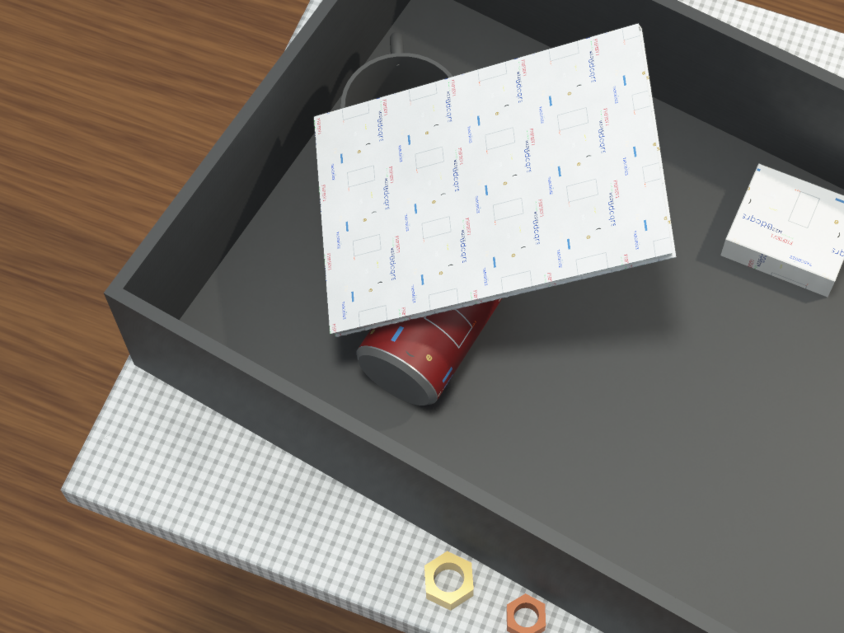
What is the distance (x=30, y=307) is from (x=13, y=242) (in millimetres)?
94

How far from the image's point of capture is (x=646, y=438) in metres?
1.208

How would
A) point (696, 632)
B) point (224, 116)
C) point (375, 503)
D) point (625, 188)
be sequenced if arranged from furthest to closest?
point (224, 116)
point (375, 503)
point (625, 188)
point (696, 632)

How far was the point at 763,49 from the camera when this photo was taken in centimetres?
120.5

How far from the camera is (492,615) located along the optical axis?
1159mm

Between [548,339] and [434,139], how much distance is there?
172 mm

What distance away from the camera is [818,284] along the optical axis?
1242 mm

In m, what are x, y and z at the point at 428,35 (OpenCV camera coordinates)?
(0.005, -0.223, 1.355)

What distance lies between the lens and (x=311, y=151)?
1.312 m

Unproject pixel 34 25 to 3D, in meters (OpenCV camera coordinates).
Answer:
(-0.517, -0.387, 2.276)

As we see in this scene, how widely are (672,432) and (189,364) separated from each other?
34.2cm

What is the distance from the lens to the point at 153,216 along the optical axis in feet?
7.058

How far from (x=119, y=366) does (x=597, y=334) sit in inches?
37.77

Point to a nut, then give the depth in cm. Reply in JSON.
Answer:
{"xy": [529, 604], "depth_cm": 115.1}

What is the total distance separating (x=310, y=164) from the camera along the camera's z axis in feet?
4.288

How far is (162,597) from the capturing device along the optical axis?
194.3 centimetres

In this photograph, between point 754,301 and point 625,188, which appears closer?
point 625,188

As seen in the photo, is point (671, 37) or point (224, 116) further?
point (224, 116)
